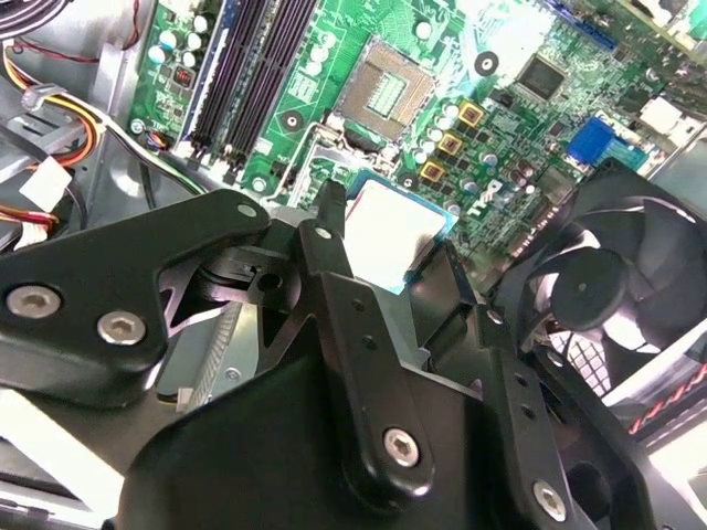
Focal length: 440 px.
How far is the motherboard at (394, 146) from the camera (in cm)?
22.5
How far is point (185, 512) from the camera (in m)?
0.051
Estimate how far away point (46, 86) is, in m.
0.210
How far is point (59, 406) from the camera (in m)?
0.063
